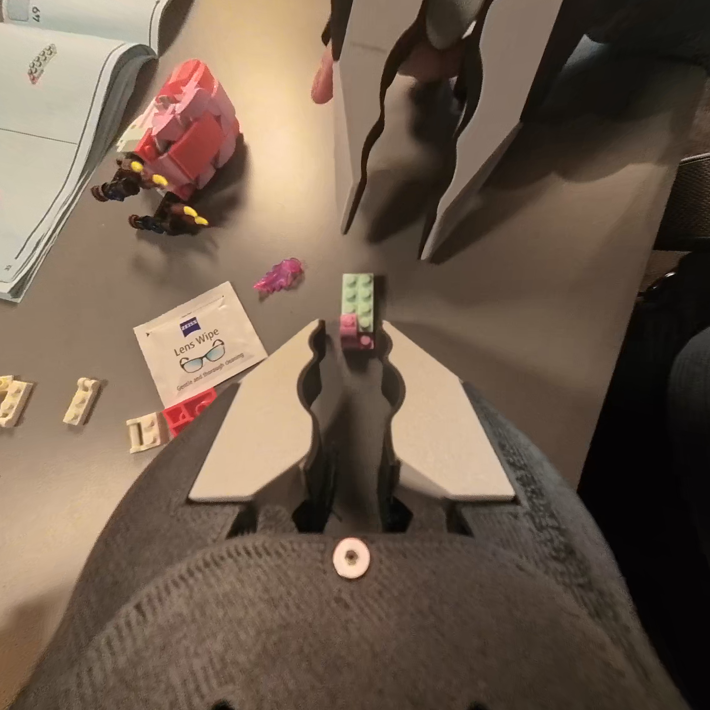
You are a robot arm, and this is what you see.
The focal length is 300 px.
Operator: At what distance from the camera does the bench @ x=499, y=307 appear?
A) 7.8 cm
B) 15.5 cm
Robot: B
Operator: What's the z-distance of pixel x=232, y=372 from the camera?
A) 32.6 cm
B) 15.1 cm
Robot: B
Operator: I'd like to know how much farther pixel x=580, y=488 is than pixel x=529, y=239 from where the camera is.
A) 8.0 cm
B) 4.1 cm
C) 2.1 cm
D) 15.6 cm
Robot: B
